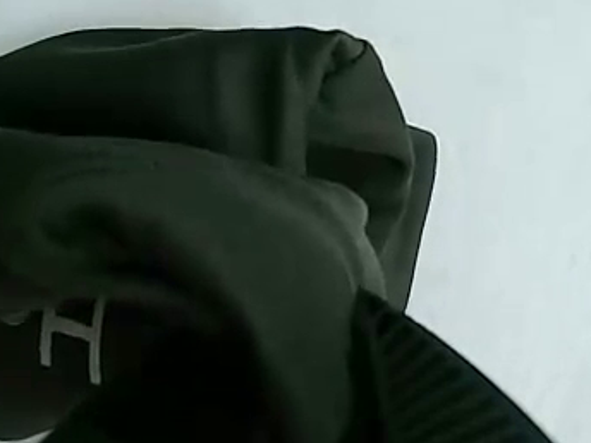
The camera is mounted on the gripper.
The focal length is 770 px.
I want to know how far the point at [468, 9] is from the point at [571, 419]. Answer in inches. 5.2 inches
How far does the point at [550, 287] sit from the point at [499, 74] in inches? 2.8 inches
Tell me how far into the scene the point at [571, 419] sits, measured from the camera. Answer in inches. 8.6 inches
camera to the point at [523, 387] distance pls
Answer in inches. 8.7 inches
